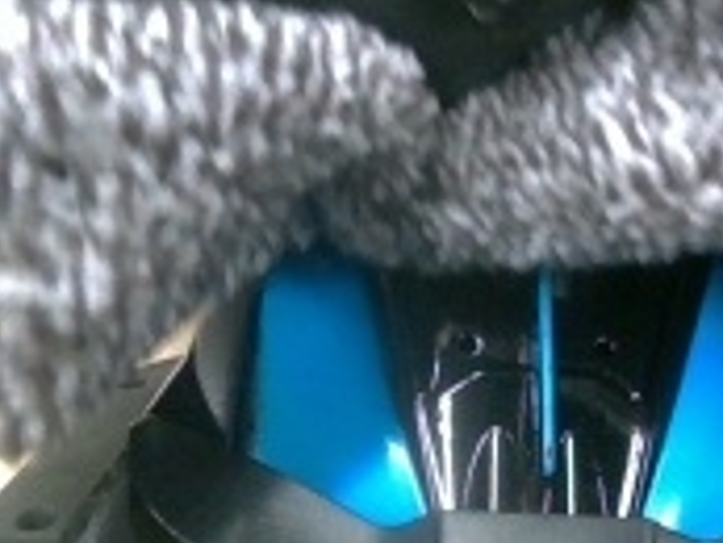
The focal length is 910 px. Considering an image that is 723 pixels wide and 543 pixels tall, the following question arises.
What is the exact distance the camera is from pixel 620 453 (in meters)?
0.072

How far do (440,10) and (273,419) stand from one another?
0.112ft

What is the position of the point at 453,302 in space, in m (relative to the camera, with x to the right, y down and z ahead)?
(0.008, 0.003, 0.080)

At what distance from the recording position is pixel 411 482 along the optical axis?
7.1 cm

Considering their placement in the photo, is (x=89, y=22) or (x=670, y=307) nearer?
(x=89, y=22)

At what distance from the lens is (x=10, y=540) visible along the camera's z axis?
2.42 inches

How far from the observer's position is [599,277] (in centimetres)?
7.9

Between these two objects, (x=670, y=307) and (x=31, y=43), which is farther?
(x=670, y=307)

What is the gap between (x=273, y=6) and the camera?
70 mm

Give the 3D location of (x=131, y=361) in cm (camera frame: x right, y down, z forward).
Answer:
(-1.6, 0.6, 6.4)

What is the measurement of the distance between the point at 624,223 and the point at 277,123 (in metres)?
0.026

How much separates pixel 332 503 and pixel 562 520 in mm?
17

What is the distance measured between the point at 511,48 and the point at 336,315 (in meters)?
0.027

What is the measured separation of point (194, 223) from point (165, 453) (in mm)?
19

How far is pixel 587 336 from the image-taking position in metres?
0.077

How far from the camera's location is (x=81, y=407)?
62mm

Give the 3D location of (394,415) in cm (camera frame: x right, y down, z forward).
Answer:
(0.3, 1.2, 7.4)

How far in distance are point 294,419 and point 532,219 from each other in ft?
0.082

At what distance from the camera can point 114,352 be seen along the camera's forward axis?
6.2cm

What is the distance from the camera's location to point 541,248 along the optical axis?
7.3 centimetres
